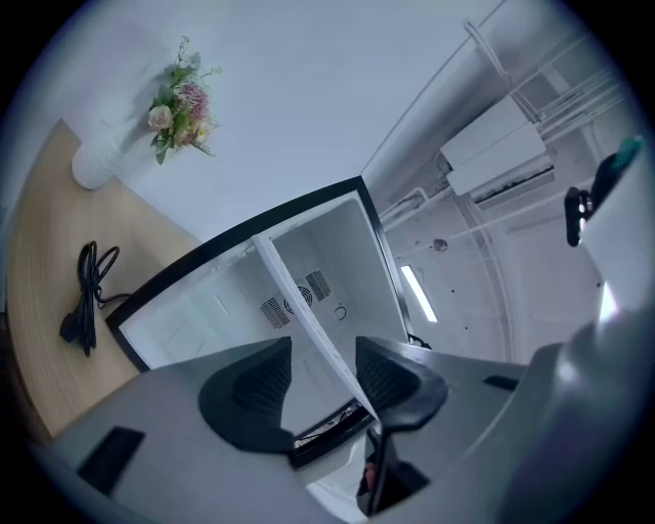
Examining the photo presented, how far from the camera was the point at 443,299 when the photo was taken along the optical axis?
2.976 metres

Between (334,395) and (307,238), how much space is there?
397mm

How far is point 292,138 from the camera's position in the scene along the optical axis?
0.577m

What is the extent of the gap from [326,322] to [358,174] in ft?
4.588

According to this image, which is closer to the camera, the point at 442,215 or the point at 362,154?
the point at 362,154

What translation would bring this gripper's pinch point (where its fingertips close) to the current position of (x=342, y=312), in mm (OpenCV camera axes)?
(41, 111, 376)

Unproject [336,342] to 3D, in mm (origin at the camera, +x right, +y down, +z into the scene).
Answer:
(27, 244, 438)

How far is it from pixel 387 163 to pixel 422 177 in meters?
1.060

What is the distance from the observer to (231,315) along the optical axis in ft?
1.148

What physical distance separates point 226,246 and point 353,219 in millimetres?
201

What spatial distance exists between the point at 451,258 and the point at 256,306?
3.250 metres

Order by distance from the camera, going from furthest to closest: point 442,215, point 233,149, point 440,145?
1. point 442,215
2. point 440,145
3. point 233,149

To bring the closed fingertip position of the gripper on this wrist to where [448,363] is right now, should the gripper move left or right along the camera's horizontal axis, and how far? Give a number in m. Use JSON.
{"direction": "right", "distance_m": 0.043}

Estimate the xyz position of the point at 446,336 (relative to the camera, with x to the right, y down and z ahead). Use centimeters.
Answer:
(316.5, 196.6, 326.4)

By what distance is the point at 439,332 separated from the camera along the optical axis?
3.444m

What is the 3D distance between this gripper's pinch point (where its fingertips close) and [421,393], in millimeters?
77

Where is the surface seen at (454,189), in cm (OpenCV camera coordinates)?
(135.0, -76.8, 127.1)

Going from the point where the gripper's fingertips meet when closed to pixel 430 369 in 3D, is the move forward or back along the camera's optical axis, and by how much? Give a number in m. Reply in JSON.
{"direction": "back", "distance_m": 0.063}

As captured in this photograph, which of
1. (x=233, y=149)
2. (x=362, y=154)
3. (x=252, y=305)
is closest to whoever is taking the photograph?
(x=252, y=305)

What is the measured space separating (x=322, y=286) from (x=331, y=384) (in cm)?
26.4

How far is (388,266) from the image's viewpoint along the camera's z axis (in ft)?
0.884

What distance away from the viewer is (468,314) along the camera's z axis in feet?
8.258

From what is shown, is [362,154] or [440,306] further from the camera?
[440,306]

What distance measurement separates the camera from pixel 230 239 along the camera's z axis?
16.5cm

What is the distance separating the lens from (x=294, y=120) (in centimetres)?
48.7

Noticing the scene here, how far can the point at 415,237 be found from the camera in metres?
2.939

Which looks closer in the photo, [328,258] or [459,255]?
[328,258]
